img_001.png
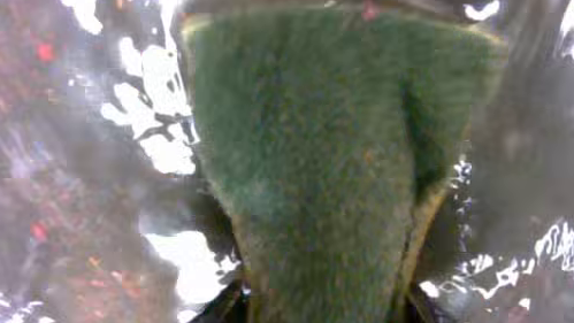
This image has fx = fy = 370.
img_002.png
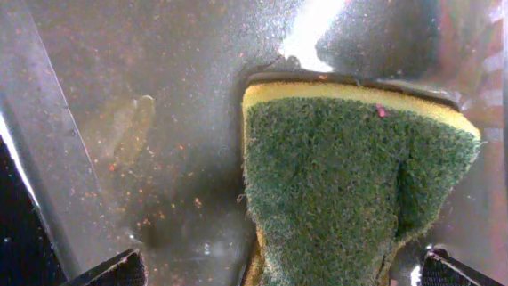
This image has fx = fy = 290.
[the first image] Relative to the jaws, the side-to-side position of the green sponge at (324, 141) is 1 millimeter right.
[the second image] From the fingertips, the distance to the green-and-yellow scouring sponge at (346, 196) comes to 35 millimeters.
